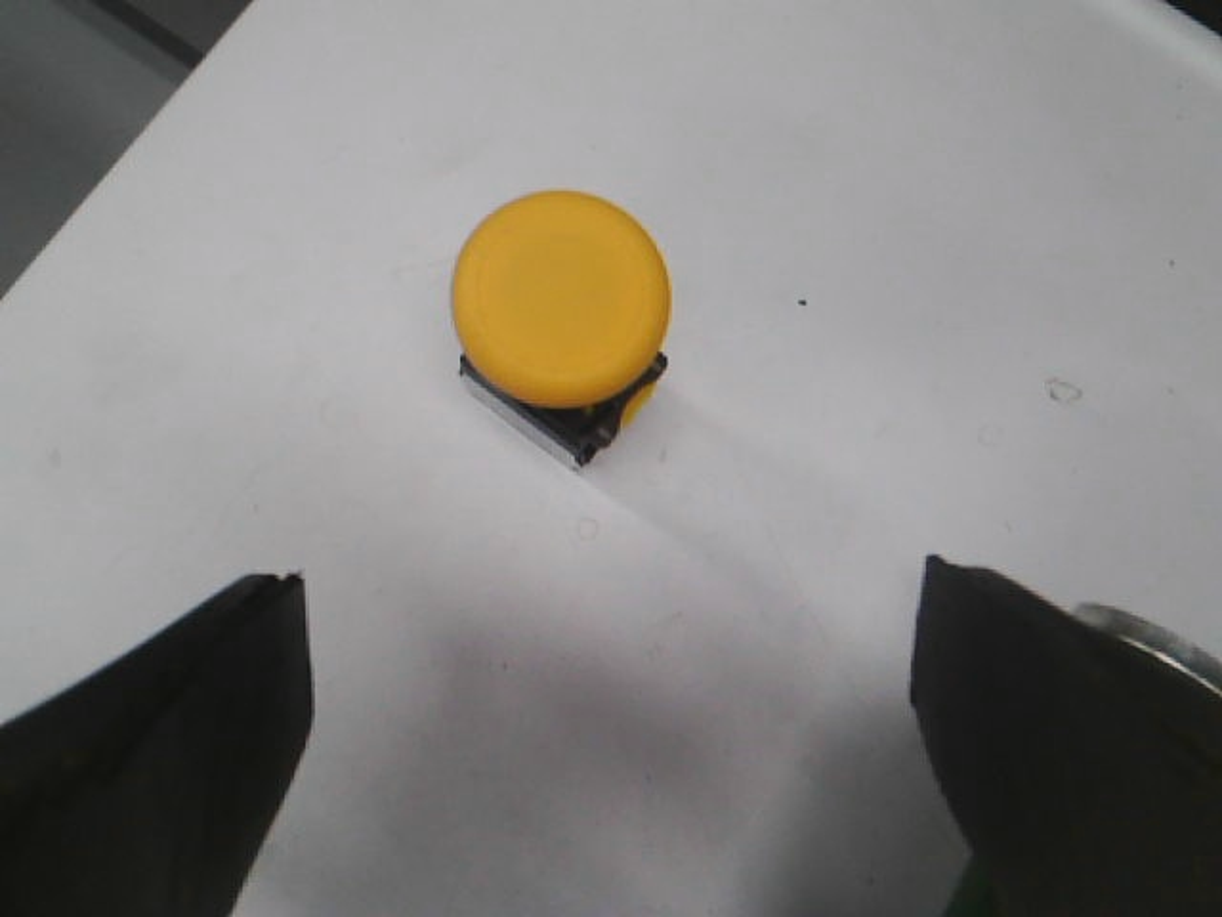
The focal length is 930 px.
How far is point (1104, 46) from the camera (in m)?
0.266
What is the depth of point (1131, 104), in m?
0.262
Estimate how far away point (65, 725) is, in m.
0.073
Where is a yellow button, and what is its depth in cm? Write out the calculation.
Location: (562, 287)
Edge pixels: (453, 298), (669, 298)
Size in the image = 669 - 453 = 216 px
Physical size ~ 3.7 cm
Distance = focal length * physical size / size in the image = 930 * 3.7 / 216 = 15.9 cm
